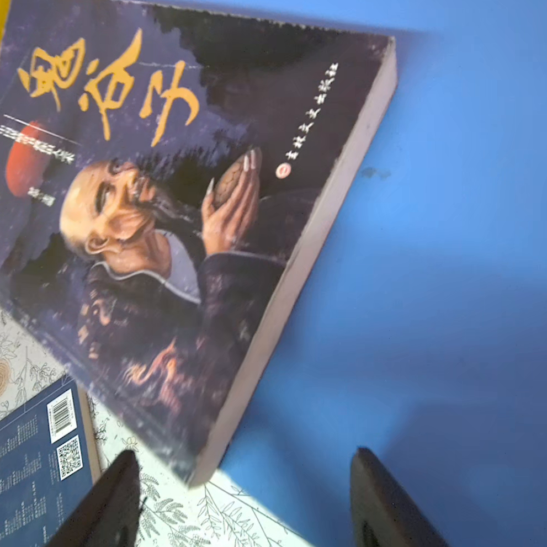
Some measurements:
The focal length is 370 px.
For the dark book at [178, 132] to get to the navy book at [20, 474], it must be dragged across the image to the left.
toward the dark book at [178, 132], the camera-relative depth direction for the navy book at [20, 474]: closer
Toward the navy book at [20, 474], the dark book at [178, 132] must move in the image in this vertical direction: down.
